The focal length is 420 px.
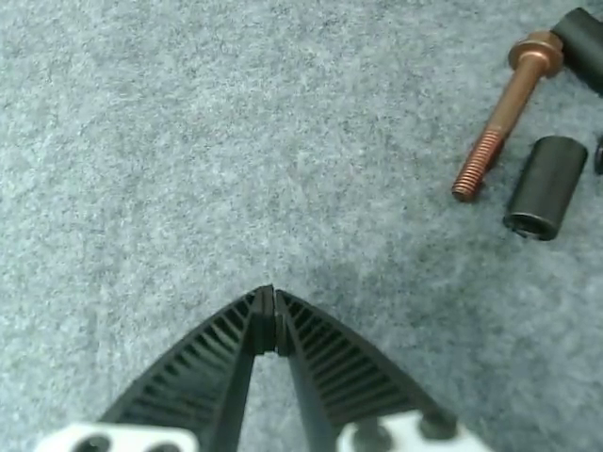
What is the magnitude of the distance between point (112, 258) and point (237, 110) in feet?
0.284

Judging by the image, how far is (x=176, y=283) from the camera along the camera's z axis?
0.173 metres

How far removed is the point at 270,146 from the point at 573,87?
5.04 inches

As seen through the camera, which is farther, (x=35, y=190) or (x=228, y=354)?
(x=35, y=190)

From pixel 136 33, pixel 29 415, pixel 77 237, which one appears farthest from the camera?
pixel 136 33

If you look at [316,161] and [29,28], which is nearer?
[316,161]

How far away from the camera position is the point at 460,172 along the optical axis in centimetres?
16.5

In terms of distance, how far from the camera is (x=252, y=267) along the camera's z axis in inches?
6.69

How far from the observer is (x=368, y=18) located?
0.678 feet

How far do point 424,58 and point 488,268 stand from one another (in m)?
0.099

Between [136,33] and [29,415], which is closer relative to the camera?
[29,415]

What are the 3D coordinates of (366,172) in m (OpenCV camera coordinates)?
(0.028, -0.022, 0.176)

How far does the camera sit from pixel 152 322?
169 mm

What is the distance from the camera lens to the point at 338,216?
17.2cm

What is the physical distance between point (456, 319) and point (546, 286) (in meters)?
0.033

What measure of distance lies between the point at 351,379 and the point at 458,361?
7.1cm

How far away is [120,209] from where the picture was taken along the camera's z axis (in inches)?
7.48

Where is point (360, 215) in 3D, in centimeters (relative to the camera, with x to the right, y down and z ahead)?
(2.4, -0.4, 17.0)

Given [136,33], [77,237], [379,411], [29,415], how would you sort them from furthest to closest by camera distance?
[136,33]
[77,237]
[29,415]
[379,411]

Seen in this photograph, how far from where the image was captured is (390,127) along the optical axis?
0.182 m

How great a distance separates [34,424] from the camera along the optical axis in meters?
0.162

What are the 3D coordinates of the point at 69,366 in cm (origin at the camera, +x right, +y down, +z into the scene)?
(-9.1, 5.5, 16.8)

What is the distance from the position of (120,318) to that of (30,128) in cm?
11.7
